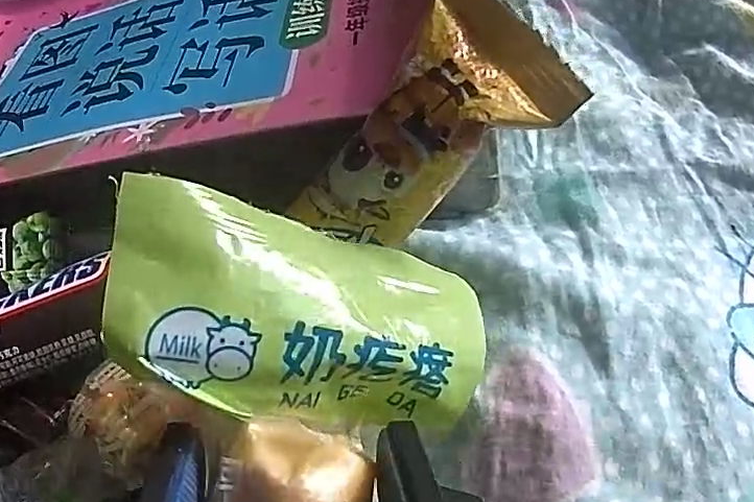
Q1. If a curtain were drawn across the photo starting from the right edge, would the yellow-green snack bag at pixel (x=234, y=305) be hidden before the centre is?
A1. No

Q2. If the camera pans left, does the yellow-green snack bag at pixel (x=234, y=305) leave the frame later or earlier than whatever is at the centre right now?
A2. Later

